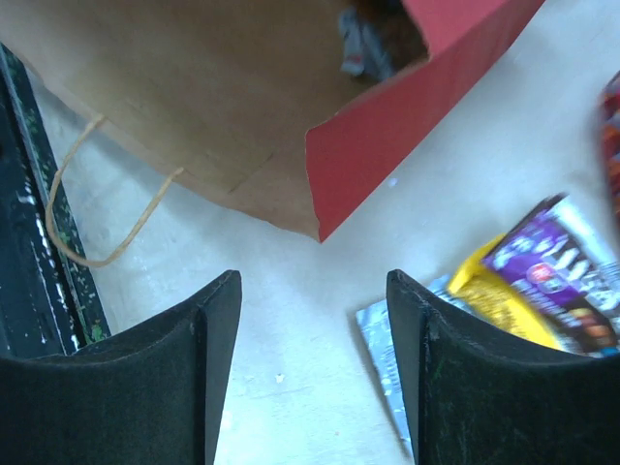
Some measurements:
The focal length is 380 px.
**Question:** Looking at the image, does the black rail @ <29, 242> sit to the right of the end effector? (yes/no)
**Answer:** No.

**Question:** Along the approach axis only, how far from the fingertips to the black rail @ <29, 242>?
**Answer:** 8.5 cm.

